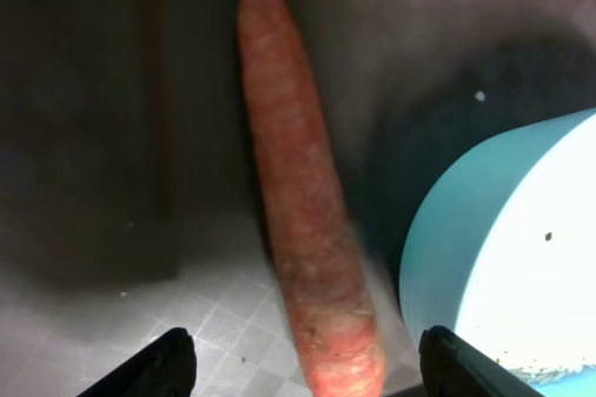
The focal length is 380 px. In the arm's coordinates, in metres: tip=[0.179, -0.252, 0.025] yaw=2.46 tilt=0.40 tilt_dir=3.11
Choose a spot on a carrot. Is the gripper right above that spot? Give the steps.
Carrot: at (313, 242)
Spot straight below the gripper: (282, 316)
Gap right in the image ≈ 0.006 m
Gap up in the image ≈ 0.024 m
Image right, in the arm's axes = (cos(yaw), sin(yaw)) = (cos(2.46), sin(2.46)) = (-0.777, 0.630)
Image up, in the arm's axes = (-sin(yaw), cos(yaw)) = (-0.630, -0.777)
Move = gap right · image right + gap up · image up = 0.006 · (-0.777, 0.630) + 0.024 · (-0.630, -0.777) = (-0.020, -0.015) m
Target = tip + move = (0.179, -0.252) + (-0.020, -0.015) = (0.159, -0.267) m
Distance to move = √((-0.020)² + (-0.015)²) = 0.025 m
Lined up (within 0.02 m)? 0.025 ≥ 0.02, so no
